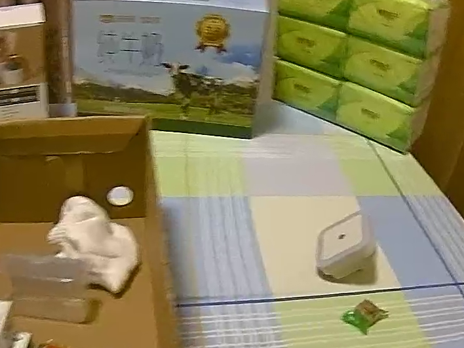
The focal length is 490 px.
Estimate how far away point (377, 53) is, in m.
0.678
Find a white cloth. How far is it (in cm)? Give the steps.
Location: (84, 234)
Endpoints: (60, 215), (132, 273)
Apparent size = sqrt((132 - 60)**2 + (273 - 215)**2) = 92 px
Physical size ~ 9.0 cm
Depth = focal length * physical size / apparent size = 490 * 9.0 / 92 = 47.9 cm
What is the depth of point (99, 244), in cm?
45.6
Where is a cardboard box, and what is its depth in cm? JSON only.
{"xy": [172, 53], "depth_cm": 64.2}
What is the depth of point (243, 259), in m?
0.520
